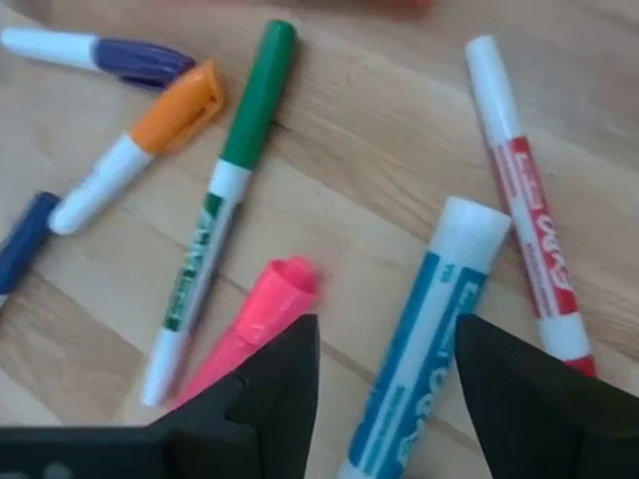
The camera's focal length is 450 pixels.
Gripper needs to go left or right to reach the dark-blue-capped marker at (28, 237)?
left
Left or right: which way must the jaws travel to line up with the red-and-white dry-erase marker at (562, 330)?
right
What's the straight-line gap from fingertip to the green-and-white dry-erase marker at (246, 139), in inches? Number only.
3.0
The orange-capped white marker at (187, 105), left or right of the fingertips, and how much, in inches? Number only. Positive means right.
-2.5
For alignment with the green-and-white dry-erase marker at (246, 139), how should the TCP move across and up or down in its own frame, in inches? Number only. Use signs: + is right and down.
-1.6, -1.5
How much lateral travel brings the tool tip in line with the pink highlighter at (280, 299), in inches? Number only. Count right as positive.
-1.2
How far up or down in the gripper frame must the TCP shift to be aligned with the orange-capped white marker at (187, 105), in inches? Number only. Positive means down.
-1.9
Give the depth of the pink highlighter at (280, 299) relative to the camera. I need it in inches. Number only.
5.3
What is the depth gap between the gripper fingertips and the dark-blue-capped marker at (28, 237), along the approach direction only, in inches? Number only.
2.6
